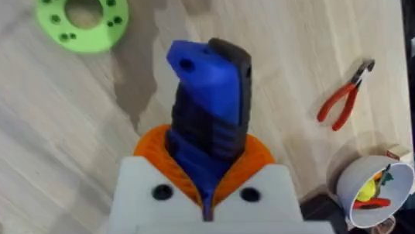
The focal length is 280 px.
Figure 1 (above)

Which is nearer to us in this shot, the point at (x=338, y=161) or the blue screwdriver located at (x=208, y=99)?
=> The blue screwdriver located at (x=208, y=99)
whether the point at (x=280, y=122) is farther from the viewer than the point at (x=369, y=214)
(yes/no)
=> No
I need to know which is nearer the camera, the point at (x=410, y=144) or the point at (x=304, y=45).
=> The point at (x=304, y=45)
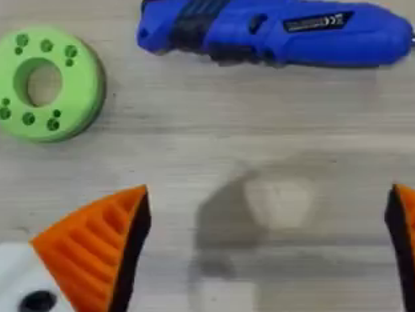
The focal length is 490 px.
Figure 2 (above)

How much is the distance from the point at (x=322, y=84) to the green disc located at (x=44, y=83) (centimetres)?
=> ~22.3 centimetres
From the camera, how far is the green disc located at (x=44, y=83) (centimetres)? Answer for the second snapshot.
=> ~40.8 centimetres
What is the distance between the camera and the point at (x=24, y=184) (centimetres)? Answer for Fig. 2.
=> ~40.7 centimetres
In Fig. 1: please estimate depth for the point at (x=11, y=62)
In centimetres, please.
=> ~30.0 centimetres
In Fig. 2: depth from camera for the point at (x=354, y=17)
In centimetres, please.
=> ~35.1 centimetres
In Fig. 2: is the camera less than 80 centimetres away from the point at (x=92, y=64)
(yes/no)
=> Yes
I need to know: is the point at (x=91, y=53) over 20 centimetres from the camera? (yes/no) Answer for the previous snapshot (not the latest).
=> Yes
